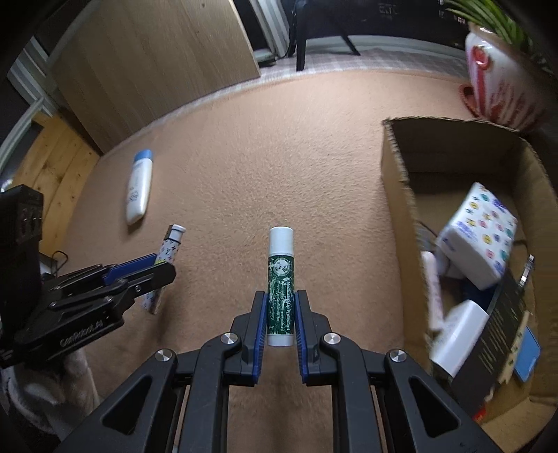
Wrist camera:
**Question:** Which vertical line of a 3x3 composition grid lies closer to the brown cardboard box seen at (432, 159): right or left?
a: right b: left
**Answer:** a

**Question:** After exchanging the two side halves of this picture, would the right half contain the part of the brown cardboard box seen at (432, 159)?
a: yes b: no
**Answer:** b

